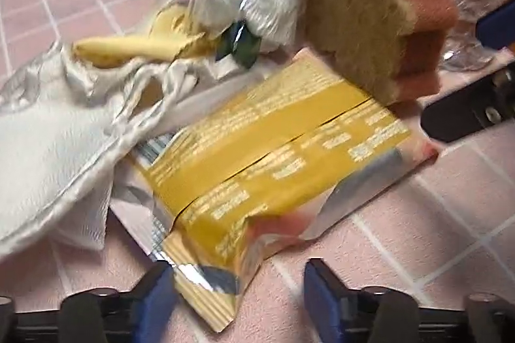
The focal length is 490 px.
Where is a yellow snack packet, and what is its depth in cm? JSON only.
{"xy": [211, 197], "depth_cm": 15.9}
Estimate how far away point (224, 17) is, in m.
0.231
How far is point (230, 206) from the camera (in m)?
0.157
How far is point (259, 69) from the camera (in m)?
0.234
